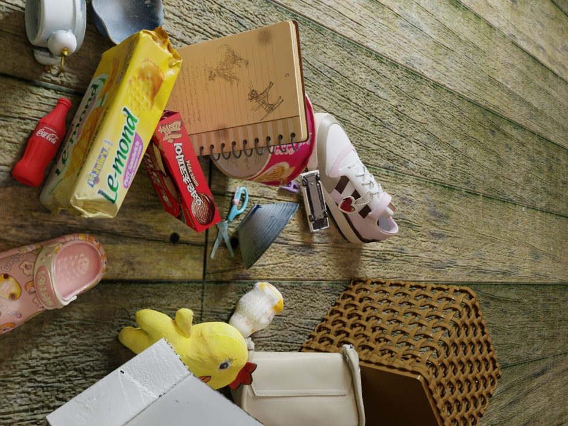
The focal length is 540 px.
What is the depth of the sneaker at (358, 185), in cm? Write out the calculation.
Edge pixels: (314, 113), (381, 241)
True size across the view ≈ 27.6 cm
Apparent size = √((381 - 314)² + (241 - 113)²) = 144 px
Distance = focal length · true size / apparent size = 540 · 27.6 / 144 = 103.5 cm
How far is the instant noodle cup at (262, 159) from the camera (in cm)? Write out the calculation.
Edge pixels: (215, 165), (311, 105)
True size across the view ≈ 17.0 cm
Apparent size = √((311 - 215)² + (165 - 105)²) = 113 px
Distance = focal length · true size / apparent size = 540 · 17.0 / 113 = 81.2 cm
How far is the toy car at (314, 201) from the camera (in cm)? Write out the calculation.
Edge pixels: (307, 171), (320, 230)
True size across the view ≈ 11.3 cm
Apparent size = √((320 - 307)² + (230 - 171)²) = 60 px
Distance = focal length · true size / apparent size = 540 · 11.3 / 60 = 101.7 cm
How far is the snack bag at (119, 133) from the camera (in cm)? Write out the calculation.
Edge pixels: (157, 28), (74, 215)
True size across the view ≈ 24.5 cm
Apparent size = √((157 - 74)² + (215 - 28)²) = 205 px
Distance = focal length · true size / apparent size = 540 · 24.5 / 205 = 64.5 cm
